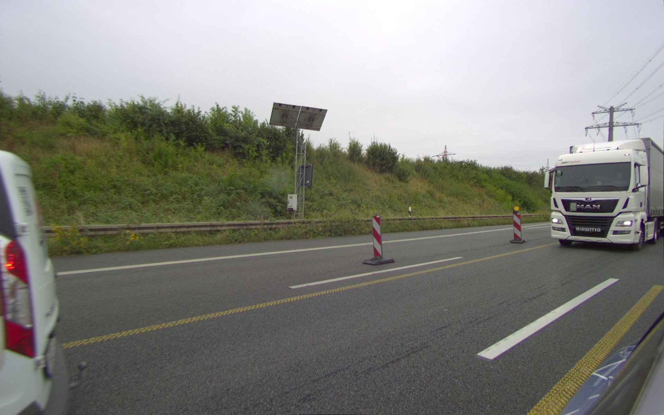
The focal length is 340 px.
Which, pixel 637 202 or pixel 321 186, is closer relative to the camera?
pixel 637 202

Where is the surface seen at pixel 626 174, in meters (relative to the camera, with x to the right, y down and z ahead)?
(10.56, -0.98, 12.14)

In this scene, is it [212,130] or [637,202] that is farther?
[212,130]

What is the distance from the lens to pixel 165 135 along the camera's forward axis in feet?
64.2

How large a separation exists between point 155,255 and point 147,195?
283 inches

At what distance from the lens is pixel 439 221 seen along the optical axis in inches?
879

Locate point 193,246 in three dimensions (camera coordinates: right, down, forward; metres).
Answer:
(-4.48, 1.38, 11.49)

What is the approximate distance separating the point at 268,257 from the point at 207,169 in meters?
12.2

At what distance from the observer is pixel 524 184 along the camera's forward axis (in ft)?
156

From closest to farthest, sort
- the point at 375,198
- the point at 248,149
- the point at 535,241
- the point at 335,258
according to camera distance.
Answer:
the point at 335,258 → the point at 535,241 → the point at 248,149 → the point at 375,198

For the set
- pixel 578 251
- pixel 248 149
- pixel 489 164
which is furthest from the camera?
pixel 489 164

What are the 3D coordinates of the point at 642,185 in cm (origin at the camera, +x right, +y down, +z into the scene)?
(1054, -57, 1149)

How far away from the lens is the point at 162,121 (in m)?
20.1

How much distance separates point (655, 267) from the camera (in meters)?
8.25

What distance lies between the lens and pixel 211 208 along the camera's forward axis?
540 inches

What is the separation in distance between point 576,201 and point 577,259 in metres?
3.71

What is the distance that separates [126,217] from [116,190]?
194 inches

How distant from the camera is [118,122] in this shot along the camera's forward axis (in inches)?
752

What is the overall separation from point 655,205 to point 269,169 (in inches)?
716

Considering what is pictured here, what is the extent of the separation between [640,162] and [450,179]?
98.8ft

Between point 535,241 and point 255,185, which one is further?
point 255,185

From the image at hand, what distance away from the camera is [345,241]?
13.4 m

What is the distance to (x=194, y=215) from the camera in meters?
13.7
